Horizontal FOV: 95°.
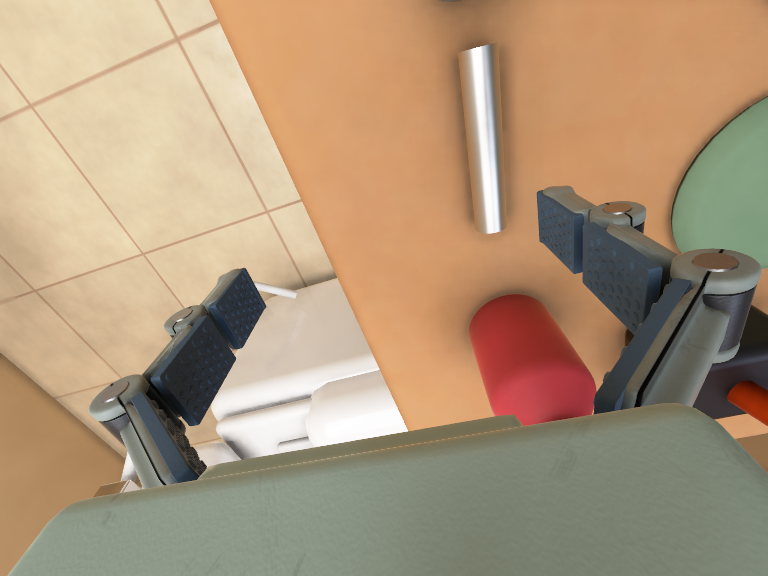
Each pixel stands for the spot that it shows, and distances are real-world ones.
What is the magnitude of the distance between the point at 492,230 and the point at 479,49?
0.097 m

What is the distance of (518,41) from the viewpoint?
189 mm

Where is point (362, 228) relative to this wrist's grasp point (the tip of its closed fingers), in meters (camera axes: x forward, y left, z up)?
(0.075, 0.017, 0.025)

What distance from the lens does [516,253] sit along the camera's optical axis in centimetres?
25.3

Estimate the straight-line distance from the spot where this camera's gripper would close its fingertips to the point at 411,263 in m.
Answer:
0.090

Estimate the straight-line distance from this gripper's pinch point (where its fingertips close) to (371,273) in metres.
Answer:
0.094

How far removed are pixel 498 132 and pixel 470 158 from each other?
20 millimetres

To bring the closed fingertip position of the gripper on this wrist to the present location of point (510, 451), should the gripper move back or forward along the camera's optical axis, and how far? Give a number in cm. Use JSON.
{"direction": "back", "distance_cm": 12.7}

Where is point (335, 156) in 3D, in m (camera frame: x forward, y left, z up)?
(0.220, 0.030, 0.082)

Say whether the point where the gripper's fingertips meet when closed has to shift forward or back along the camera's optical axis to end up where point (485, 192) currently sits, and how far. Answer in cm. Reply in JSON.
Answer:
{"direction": "forward", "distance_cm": 4.2}

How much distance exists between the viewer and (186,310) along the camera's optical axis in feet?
0.476

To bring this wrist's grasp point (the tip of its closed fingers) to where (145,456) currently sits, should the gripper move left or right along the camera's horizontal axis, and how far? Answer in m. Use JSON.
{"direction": "left", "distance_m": 0.064}

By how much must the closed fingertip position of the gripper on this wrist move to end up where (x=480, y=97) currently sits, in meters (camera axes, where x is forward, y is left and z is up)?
(0.016, -0.048, 0.083)

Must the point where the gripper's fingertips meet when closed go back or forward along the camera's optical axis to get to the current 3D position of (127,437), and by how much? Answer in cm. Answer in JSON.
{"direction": "back", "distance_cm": 6.8}

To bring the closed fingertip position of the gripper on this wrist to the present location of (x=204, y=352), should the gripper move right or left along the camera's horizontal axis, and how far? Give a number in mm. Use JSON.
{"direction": "left", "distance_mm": 69}

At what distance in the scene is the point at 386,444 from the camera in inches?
2.13

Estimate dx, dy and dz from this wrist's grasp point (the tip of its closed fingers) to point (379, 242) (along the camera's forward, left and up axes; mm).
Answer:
(80, 5, 16)

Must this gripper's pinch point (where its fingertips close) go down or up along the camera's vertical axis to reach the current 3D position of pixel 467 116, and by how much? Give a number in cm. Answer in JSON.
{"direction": "up", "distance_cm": 7.8}

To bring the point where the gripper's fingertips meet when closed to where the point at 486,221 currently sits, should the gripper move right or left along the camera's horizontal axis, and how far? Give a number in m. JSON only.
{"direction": "right", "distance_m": 0.062}

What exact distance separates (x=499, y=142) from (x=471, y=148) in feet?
0.050
